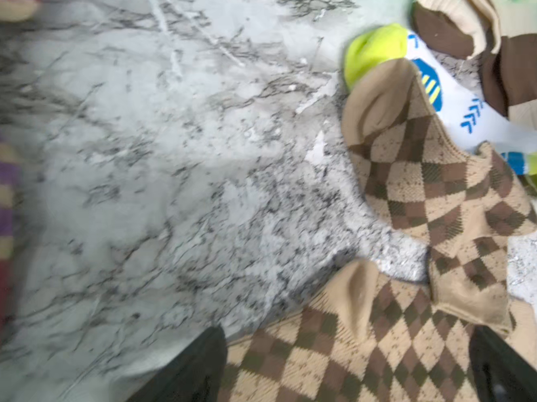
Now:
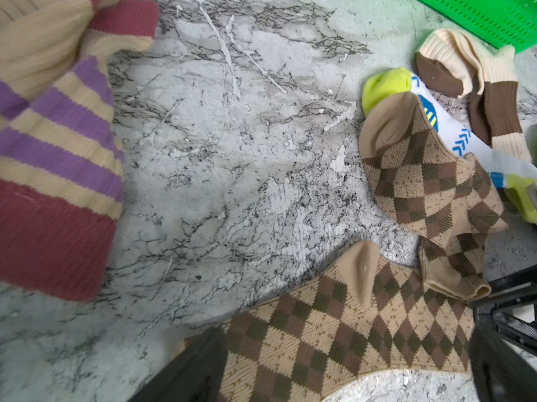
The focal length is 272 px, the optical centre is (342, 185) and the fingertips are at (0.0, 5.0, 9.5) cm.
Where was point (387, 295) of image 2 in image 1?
[387, 322]
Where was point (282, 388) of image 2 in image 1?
out of view
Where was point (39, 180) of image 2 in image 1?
out of view
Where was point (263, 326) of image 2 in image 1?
[232, 371]
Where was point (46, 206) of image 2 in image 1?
out of view
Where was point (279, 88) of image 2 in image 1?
[234, 61]
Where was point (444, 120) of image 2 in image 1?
[450, 89]
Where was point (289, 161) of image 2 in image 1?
[251, 156]
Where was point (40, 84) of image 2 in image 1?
out of view
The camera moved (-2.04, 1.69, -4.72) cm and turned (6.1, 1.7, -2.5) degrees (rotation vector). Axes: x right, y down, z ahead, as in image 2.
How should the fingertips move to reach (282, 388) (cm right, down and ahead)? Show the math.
In image 1: out of view, so can't triangulate
Depth ~ 17.8 cm
Right of the camera ~ -4.0 cm
Down from the camera ~ 12.5 cm
From the fingertips = (right, down, depth) - fingertips = (-4.0, 12.5, 17.8) - (0.0, 5.0, 9.5) = (-4.0, 7.5, 8.3) cm
Would closing now pinch that exact spot? no
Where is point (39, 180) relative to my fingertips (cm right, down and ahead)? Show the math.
In image 1: out of view, so can't triangulate
Depth ~ 12.6 cm
Right of the camera = (x - centre x) * depth / focal length = (39 - 342) * 12.6 / 272 = -14.0 cm
Down from the camera = (y - centre y) * depth / focal length = (180 - 185) * 12.6 / 272 = -0.2 cm
From the fingertips = (right, down, depth) - fingertips = (-14.0, -0.2, 12.6) - (0.0, 5.0, 9.5) = (-14.0, -5.2, 3.1) cm
Would closing now pinch that exact spot? no
